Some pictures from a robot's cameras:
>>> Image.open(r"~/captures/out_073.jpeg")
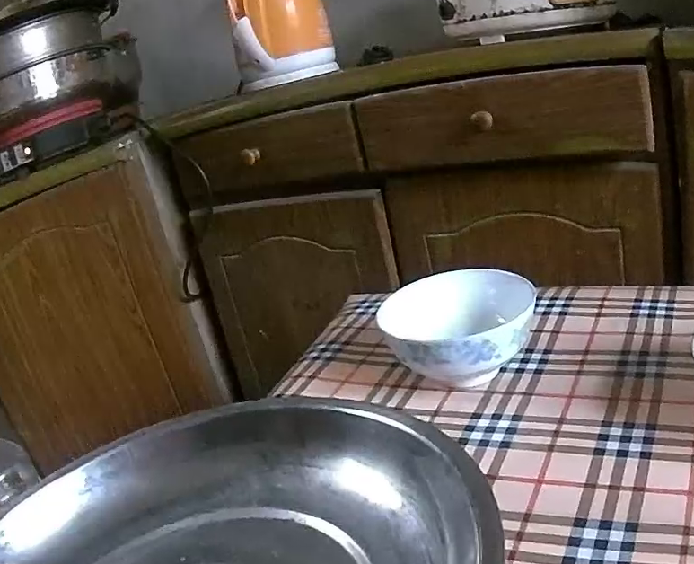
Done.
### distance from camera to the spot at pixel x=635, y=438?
0.421 m.

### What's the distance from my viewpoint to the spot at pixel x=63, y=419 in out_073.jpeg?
1.142 m.

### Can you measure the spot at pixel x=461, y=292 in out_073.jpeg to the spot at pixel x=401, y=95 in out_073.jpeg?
0.341 m.

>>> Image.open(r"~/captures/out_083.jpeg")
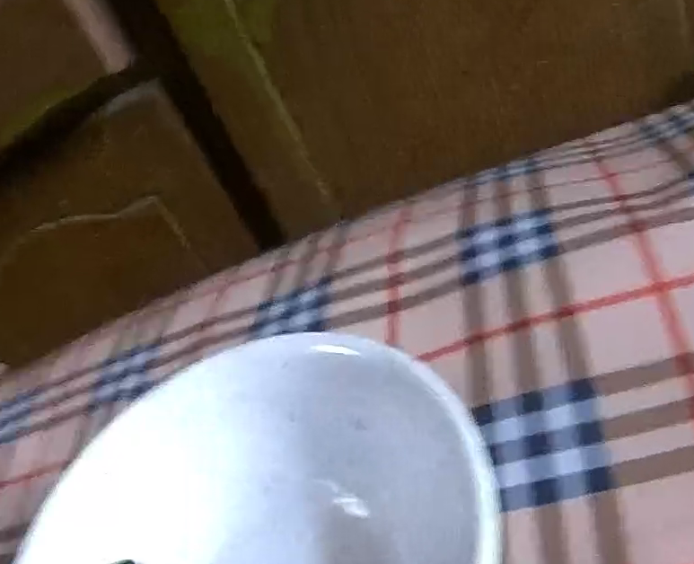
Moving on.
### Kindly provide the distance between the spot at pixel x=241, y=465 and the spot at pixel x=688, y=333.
0.145 m.

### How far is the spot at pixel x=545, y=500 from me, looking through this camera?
0.173 m.

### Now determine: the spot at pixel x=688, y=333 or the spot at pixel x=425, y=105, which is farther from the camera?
The spot at pixel x=425, y=105.

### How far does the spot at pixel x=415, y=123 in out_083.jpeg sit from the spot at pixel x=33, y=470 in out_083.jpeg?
0.311 m.

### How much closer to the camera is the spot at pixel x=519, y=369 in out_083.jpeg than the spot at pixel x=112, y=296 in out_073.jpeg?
0.897 m.

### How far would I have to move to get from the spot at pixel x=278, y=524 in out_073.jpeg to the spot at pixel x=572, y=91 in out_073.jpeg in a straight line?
0.644 m.

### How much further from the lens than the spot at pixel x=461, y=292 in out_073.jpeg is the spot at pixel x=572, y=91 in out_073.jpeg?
0.126 m.

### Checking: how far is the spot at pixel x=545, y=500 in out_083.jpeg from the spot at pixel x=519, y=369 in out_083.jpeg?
0.050 m.

